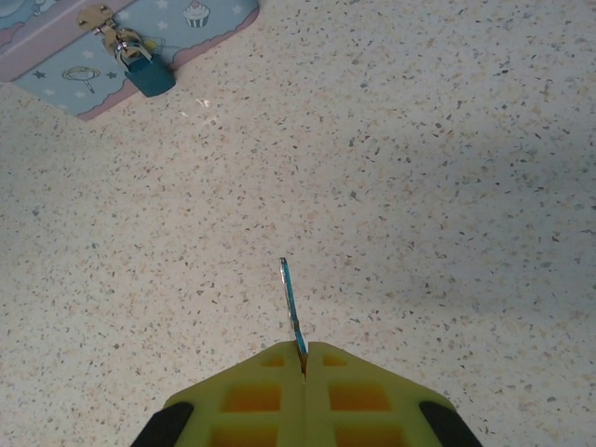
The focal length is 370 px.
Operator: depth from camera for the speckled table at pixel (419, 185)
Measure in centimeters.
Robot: 19.5 cm
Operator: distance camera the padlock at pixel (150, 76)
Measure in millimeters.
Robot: 252 mm
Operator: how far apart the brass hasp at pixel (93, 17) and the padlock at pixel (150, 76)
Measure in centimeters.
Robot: 4.8 cm
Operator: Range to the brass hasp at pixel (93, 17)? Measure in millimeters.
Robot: 210 mm
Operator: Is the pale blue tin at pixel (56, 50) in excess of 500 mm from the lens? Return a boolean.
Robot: false
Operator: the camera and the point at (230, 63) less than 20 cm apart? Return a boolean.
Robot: false
